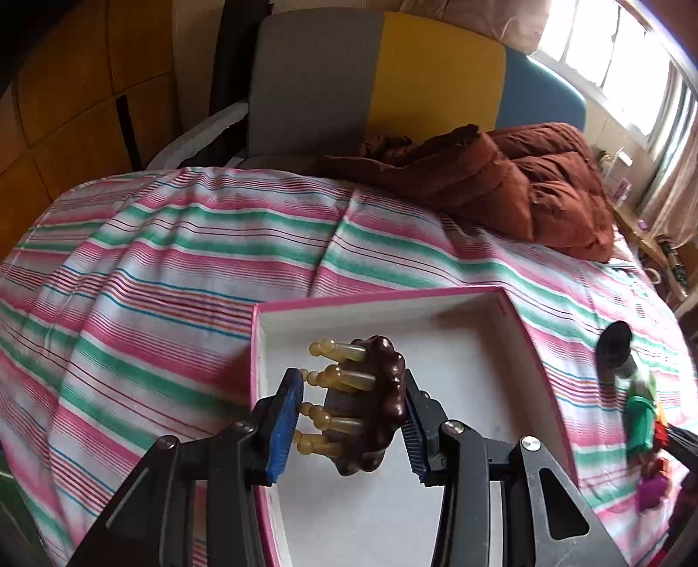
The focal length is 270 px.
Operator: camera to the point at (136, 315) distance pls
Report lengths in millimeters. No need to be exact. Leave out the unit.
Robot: 178
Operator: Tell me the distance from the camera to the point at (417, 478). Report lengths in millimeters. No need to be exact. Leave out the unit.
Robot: 131
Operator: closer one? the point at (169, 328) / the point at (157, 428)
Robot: point at (157, 428)
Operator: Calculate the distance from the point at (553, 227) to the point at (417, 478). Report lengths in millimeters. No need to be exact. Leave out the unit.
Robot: 336
